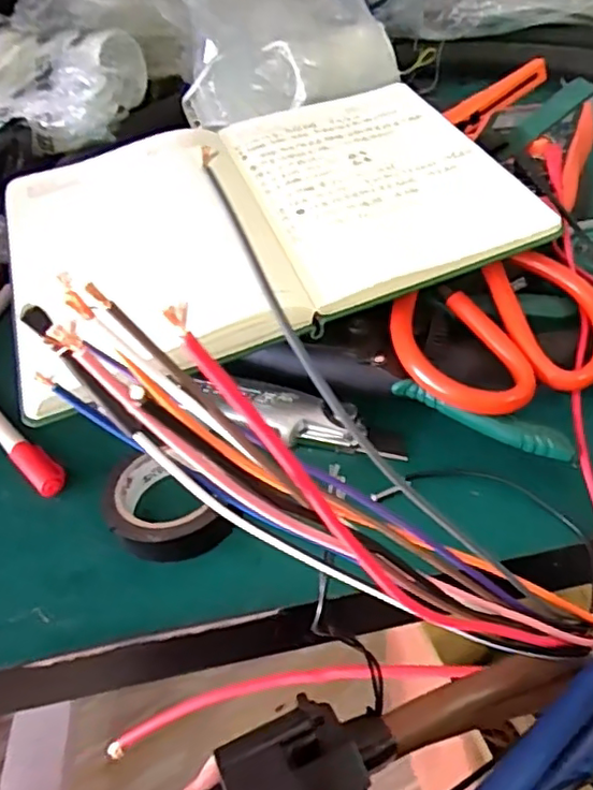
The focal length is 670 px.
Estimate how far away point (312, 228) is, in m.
0.39
